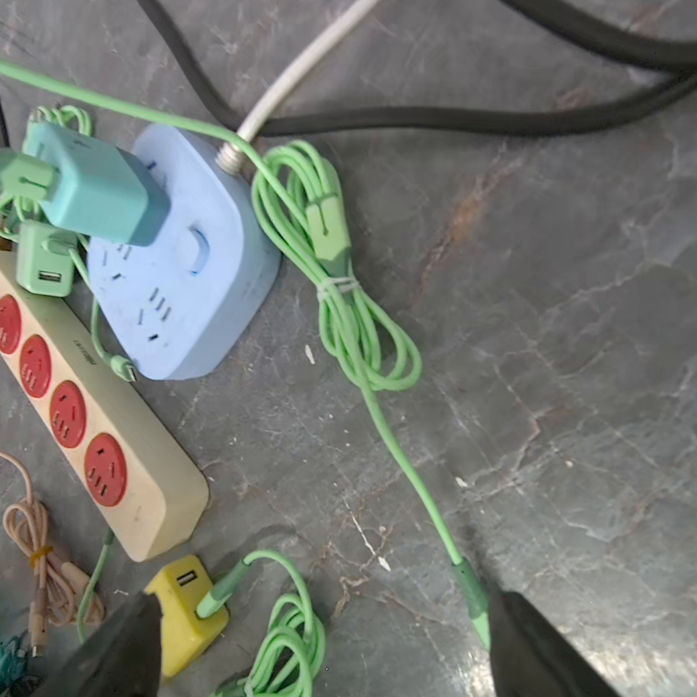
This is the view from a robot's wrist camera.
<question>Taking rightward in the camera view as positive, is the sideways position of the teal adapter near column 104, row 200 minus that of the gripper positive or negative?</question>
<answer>Negative</answer>
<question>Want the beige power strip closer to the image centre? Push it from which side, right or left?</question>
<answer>Left</answer>
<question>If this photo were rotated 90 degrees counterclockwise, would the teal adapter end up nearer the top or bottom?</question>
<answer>Bottom</answer>
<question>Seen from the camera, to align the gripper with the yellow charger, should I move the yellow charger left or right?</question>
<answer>Right</answer>
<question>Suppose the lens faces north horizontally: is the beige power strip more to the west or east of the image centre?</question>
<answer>West</answer>
